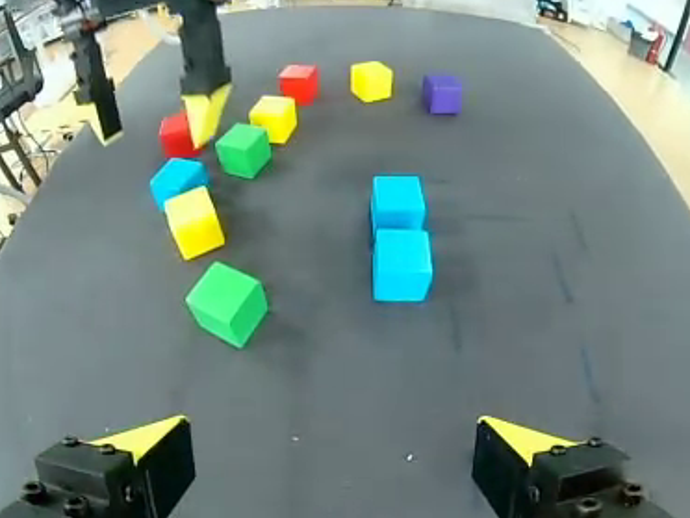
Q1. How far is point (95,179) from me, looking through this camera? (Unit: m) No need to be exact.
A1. ~0.31 m

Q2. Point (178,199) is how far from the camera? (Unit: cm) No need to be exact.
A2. ~24 cm

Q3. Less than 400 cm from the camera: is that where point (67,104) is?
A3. yes

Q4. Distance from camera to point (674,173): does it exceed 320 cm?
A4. no

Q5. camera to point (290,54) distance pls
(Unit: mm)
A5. ~452 mm

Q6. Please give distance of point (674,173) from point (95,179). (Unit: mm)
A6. ~2441 mm

